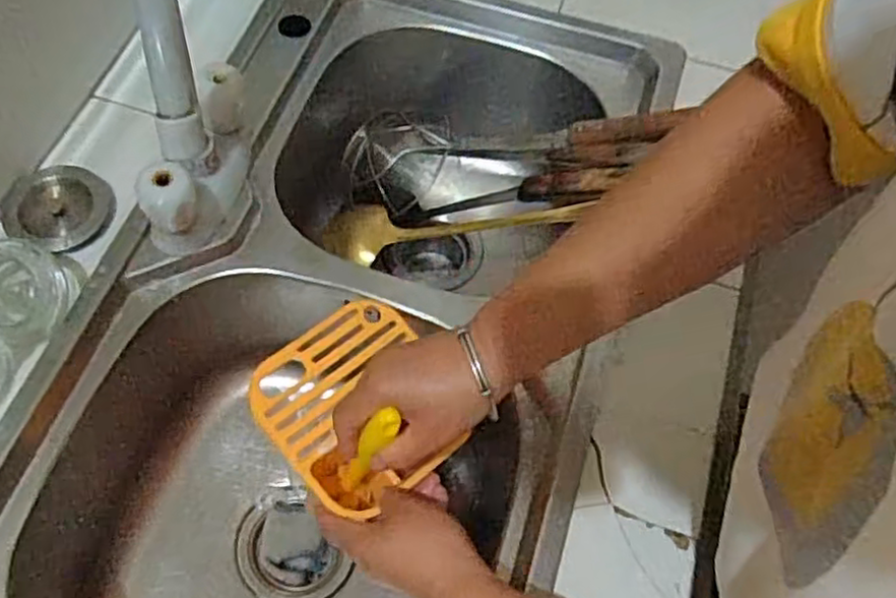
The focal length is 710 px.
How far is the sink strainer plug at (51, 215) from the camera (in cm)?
58.9
